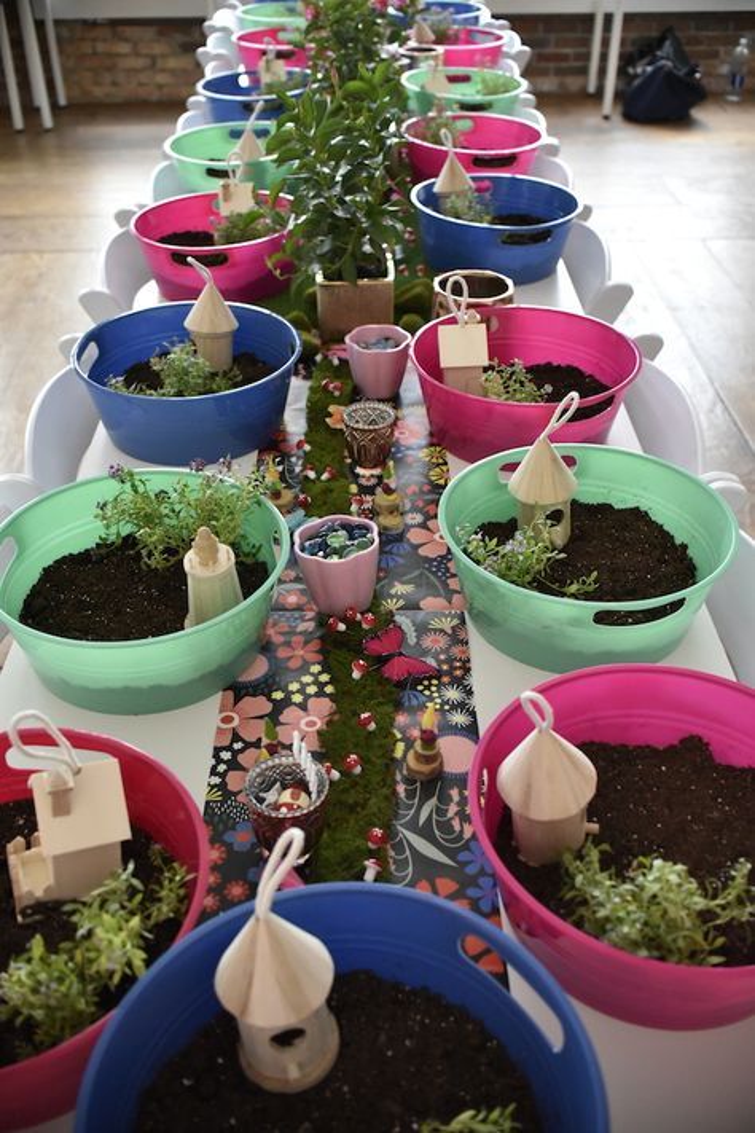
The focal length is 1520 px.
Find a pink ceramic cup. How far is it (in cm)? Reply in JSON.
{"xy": [338, 572], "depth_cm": 170.3}
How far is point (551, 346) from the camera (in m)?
2.13
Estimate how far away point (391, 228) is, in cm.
217.9
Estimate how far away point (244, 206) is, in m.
2.35
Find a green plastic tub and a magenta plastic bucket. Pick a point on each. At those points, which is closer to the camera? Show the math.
Green plastic tub: at (575, 617), depth ≈ 160.6 cm
Magenta plastic bucket: at (531, 348), depth ≈ 213.8 cm
Comparison: 160.6 < 213.8
Closer to the camera: green plastic tub
